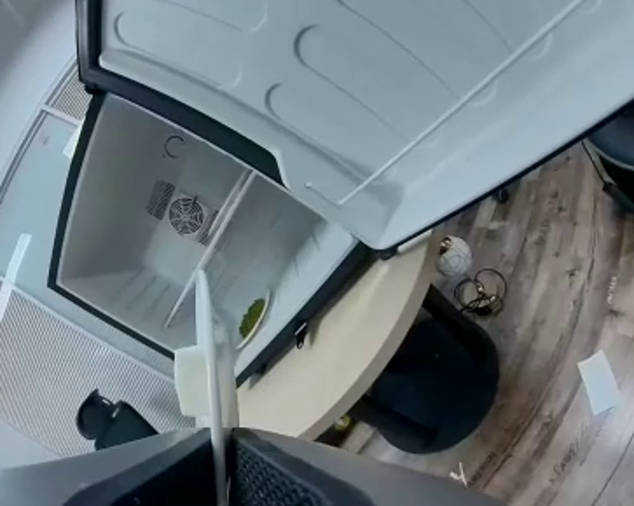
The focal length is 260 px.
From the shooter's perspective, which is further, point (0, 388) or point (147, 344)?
point (0, 388)

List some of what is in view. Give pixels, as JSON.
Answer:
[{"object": "plate", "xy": [208, 360]}]

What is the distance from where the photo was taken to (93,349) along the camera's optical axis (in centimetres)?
113.6

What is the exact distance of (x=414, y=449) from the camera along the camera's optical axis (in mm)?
787

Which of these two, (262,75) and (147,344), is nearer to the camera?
(262,75)

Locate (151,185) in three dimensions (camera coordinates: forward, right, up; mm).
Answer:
(512, -356, 167)

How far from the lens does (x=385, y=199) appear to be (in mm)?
294

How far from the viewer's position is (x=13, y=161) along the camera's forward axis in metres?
0.947

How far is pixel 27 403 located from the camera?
886 mm

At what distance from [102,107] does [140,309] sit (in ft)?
1.259

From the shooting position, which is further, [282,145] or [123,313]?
[123,313]

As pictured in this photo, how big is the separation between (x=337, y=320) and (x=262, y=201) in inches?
11.56

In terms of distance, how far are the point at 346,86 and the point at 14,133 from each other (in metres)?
2.144

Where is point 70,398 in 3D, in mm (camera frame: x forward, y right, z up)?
(1040, -1563, -938)

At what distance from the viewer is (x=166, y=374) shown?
1314 millimetres

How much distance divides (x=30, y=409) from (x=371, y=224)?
2339mm

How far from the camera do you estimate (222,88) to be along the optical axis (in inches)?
9.65

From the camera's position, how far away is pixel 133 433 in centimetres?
91.3
